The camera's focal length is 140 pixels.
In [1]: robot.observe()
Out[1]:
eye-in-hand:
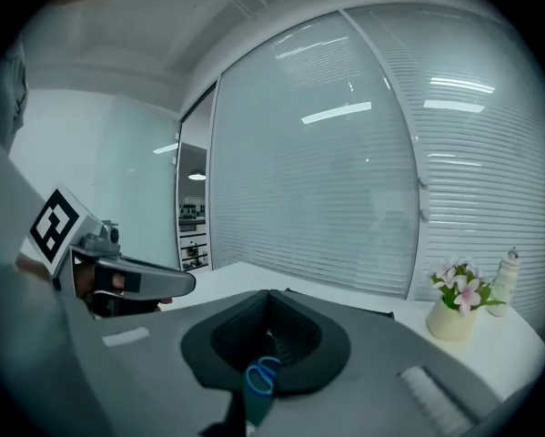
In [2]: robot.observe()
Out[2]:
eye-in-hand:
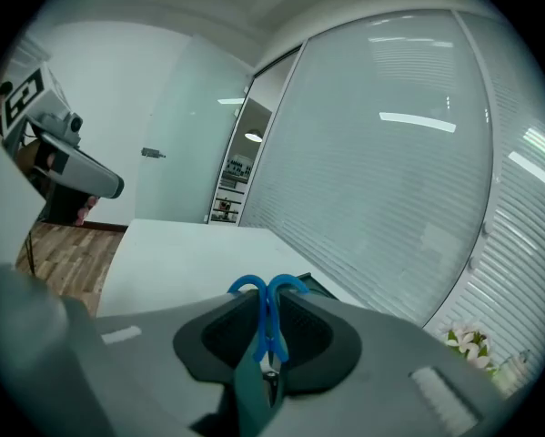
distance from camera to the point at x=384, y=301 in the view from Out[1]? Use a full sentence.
The point at x=384, y=301 in the view from Out[1] appears at a camera distance of 334 millimeters.
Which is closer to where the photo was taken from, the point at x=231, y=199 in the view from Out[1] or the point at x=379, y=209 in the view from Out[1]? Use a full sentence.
Between the point at x=231, y=199 in the view from Out[1] and the point at x=379, y=209 in the view from Out[1], the lens is nearest to the point at x=379, y=209 in the view from Out[1].
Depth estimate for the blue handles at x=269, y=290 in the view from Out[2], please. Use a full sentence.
The blue handles at x=269, y=290 in the view from Out[2] lies at roughly 103 millimeters from the camera.
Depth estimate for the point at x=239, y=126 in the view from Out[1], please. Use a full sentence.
Seen from the camera, the point at x=239, y=126 in the view from Out[1] lies at a depth of 753 millimeters.
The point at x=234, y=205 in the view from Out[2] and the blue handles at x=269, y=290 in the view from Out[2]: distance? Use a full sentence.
Taking depth into account, the point at x=234, y=205 in the view from Out[2] and the blue handles at x=269, y=290 in the view from Out[2] are 2985 millimeters apart.
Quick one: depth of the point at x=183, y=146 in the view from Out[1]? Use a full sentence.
The image puts the point at x=183, y=146 in the view from Out[1] at a depth of 1700 millimeters.
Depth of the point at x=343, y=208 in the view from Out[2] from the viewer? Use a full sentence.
The point at x=343, y=208 in the view from Out[2] lies at roughly 484 millimeters from the camera.
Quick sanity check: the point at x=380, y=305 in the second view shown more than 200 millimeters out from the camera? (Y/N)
Y
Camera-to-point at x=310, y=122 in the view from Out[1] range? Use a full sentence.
Looking through the camera, the point at x=310, y=122 in the view from Out[1] is about 504 millimeters away.
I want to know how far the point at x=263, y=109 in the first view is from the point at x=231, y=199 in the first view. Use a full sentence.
From the point at x=263, y=109 in the first view to the point at x=231, y=199 in the first view it is 548 millimeters.
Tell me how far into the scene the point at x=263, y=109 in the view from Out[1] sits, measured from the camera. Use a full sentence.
Measured from the camera, the point at x=263, y=109 in the view from Out[1] is 643 millimeters away.
